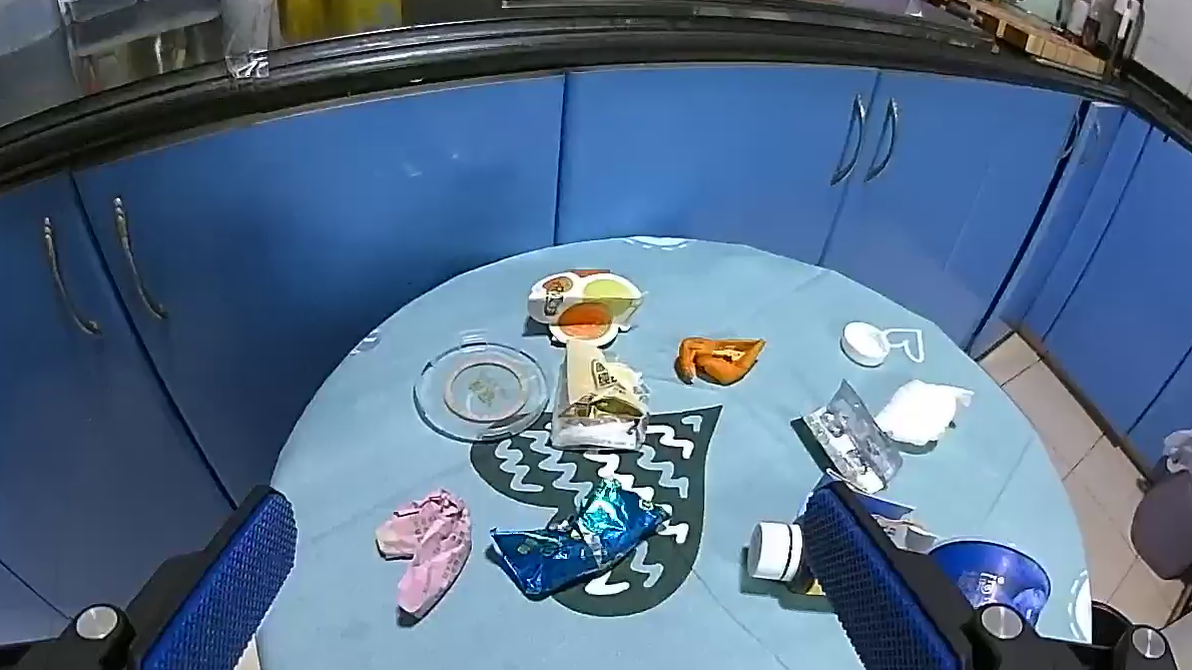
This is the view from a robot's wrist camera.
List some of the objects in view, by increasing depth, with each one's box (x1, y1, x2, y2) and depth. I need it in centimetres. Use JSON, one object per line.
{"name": "blue bowl", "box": [930, 539, 1051, 626], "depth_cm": 22.4}
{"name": "pink cloth", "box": [375, 489, 472, 619], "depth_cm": 29.1}
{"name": "blue foil wrapper", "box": [492, 479, 663, 599], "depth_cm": 31.4}
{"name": "crumpled white tissue", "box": [875, 380, 974, 446], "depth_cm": 36.6}
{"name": "clear glass plate", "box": [414, 339, 549, 443], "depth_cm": 39.9}
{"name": "orange and white container", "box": [528, 269, 643, 347], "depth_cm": 42.8}

